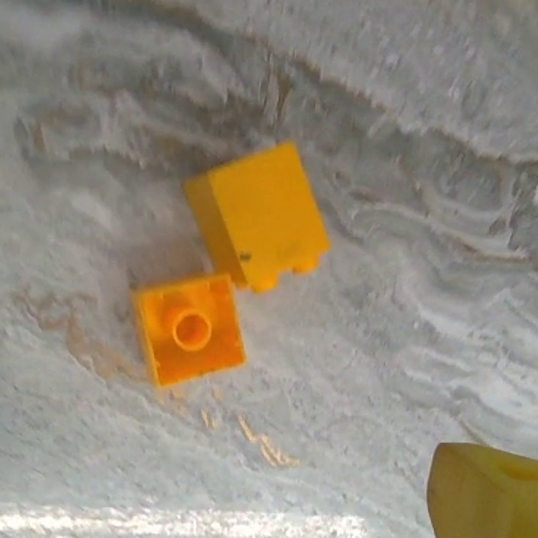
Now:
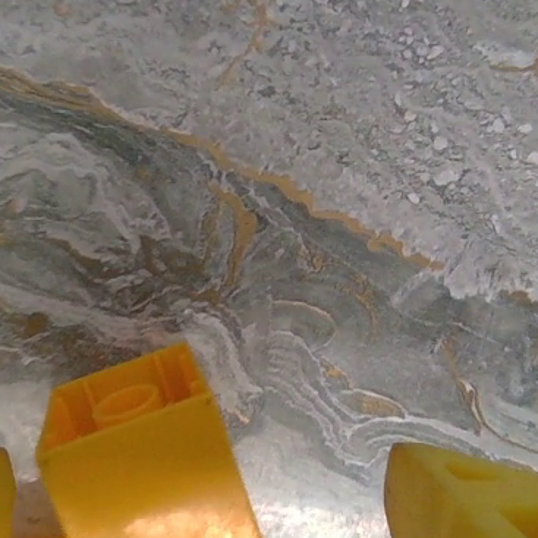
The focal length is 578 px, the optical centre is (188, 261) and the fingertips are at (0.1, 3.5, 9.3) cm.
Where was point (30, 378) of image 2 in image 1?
[168, 178]
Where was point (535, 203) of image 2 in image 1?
[441, 76]
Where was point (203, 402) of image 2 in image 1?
[293, 148]
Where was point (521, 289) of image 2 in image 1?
[439, 127]
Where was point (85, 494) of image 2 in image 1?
[234, 199]
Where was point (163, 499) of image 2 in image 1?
[274, 201]
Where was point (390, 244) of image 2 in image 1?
[364, 99]
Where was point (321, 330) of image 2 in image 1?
[331, 150]
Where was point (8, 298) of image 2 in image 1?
[155, 128]
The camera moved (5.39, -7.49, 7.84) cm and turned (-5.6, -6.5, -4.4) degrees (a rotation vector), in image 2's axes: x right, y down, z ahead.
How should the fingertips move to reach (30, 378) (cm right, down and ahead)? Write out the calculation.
In image 1: (168, 178)
Lens distortion: small
Without the rotation = (168, 178) rotated by (5.6, 6.5, 4.4) degrees = (243, 120)
Parallax in y = 120 − 378 = -258 px
Pixels from centre = 120 − 261 = -141 px
Depth = (focal length × move down − pixels from centre × move ahead) ÷ parallax = (578 × (-7.49) − (-141) × 7.84) ÷ (-258) = (-4329.22 − (-1105.44)) ÷ (-258) = -3223.78 ÷ (-258) = 12.5 cm
Right of the camera = (x − centre x) × depth ÷ focal length = (30 − 188) × 12.5 ÷ 578 = -3.4 cm
Down from the camera = (y − centre y) × depth ÷ focal length = (378 − 261) × 12.5 ÷ 578 = 2.5 cm
Offset = (right, down, depth) − fingertips = (-3.4, 2.5, 12.5) − (0.1, 3.5, 9.3) = (-3.5, -1.0, 3.2) cm
If I closed now, would that point be between the fingertips? no
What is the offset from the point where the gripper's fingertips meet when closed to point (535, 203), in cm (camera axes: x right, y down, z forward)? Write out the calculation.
In image 1: (441, 76)
Lens distortion: small
Without the rotation = (441, 76) rotated by (5.6, 6.5, 4.4) degrees = (553, 23)
Parallax in y = 23 − 203 = -180 px
Pixels from centre = 23 − 261 = -238 px
Depth = (focal length × move down − pixels from centre × move ahead) ÷ parallax = (578 × (-7.49) − (-238) × 7.84) ÷ (-180) = (-4329.22 − (-1865.92)) ÷ (-180) = -2463.3 ÷ (-180) = 13.7 cm
Right of the camera = (x − centre x) × depth ÷ focal length = (535 − 188) × 13.7 ÷ 578 = 8.2 cm
Down from the camera = (y − centre y) × depth ÷ focal length = (203 − 261) × 13.7 ÷ 578 = -1.4 cm
Offset = (right, down, depth) − fingertips = (8.2, -1.4, 13.7) − (0.1, 3.5, 9.3) = (8.1, -4.9, 4.4) cm
If I closed now, would that point be between the fingertips? no
